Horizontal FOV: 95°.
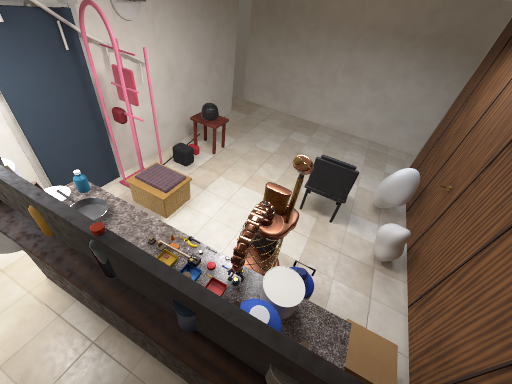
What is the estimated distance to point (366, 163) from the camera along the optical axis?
521.1cm

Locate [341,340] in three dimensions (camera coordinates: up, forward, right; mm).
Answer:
(-976, 1543, 562)

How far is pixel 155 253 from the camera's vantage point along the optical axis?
1.833 metres

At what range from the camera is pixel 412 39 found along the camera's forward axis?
4.748 m

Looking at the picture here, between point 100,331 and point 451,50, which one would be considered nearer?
point 100,331

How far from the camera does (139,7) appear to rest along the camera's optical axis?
9.893 ft

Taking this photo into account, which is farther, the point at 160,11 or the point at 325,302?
the point at 160,11

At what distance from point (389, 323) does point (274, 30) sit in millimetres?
6373

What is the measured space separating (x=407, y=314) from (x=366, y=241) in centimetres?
102.3

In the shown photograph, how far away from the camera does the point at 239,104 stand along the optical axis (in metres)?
6.805

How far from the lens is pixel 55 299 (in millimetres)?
2295

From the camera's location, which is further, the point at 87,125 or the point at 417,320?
the point at 87,125

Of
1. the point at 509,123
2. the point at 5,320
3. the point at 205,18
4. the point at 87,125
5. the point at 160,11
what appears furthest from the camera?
the point at 205,18

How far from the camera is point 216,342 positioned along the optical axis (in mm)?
797

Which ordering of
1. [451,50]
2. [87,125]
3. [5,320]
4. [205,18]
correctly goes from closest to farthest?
[5,320] → [87,125] → [205,18] → [451,50]

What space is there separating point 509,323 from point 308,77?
5.873 metres

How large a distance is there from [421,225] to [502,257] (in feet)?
5.242

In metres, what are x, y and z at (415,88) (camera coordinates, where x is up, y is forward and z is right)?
(2.269, 5.146, 3.497)

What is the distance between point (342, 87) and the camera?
18.948ft

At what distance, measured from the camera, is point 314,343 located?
150.7cm

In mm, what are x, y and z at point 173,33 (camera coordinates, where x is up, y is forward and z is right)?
(2473, 3662, -1287)

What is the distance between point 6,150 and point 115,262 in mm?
2685

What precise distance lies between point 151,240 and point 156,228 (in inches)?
7.35
